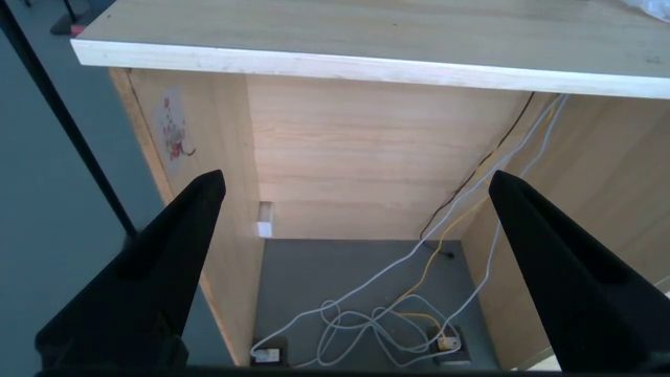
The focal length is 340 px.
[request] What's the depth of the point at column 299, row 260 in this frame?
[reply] approximately 48.2 in
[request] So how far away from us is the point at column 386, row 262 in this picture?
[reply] approximately 49.2 in
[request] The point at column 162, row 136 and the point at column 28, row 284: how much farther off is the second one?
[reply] approximately 32.4 in
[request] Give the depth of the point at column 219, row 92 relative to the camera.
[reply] approximately 20.4 in
